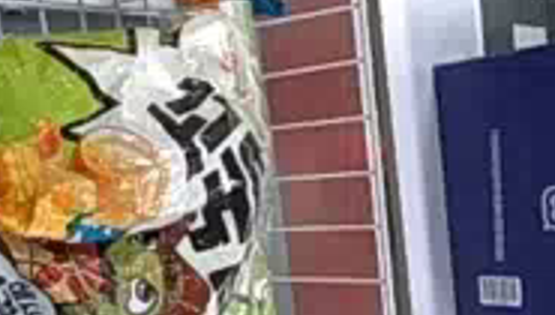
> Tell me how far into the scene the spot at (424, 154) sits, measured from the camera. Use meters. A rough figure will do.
Around 1.10 m
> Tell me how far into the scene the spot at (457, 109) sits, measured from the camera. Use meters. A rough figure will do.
Around 1.14 m
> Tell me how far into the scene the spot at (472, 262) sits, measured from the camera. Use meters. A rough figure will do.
Around 1.17 m
